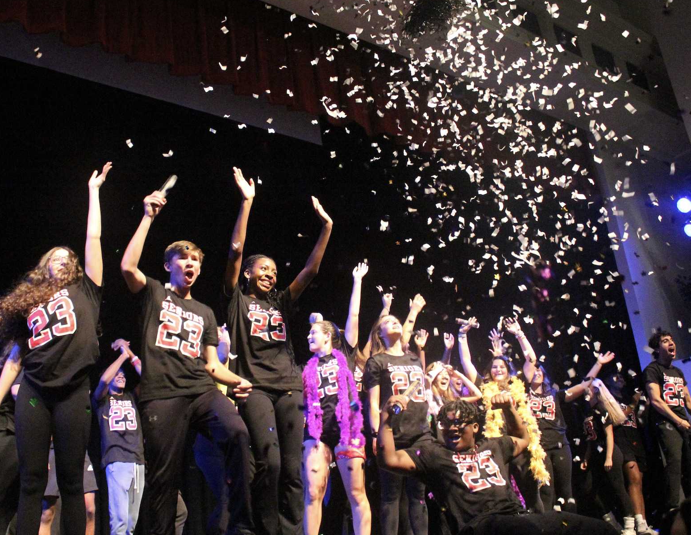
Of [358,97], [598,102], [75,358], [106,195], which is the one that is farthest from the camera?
[598,102]

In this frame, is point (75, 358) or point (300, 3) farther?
point (300, 3)

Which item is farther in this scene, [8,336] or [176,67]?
[176,67]

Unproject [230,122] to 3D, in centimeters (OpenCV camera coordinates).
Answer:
(-98, -124, 568)

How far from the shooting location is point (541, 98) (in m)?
7.78

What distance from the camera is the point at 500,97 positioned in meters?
7.42

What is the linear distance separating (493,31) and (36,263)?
4.99m

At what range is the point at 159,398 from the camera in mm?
3020

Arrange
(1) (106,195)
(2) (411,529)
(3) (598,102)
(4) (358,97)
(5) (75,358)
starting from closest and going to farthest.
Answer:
(5) (75,358), (2) (411,529), (1) (106,195), (4) (358,97), (3) (598,102)

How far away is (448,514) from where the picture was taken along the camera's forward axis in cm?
319

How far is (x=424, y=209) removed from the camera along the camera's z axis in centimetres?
664

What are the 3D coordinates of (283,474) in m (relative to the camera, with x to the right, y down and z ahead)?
(-0.31, 1.04, 3.34)

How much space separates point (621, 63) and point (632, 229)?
2.12 meters

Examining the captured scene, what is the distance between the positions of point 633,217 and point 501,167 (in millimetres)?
2512

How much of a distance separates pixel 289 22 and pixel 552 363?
15.0ft

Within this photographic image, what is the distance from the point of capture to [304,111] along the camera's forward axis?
18.7ft

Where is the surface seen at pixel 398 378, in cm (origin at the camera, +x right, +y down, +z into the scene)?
(34, 71, 418)

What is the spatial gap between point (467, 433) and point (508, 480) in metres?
0.36

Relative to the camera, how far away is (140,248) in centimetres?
320

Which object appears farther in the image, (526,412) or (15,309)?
(526,412)

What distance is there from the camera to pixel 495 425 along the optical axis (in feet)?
17.2

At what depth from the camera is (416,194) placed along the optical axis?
261 inches

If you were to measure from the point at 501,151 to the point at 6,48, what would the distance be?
184 inches
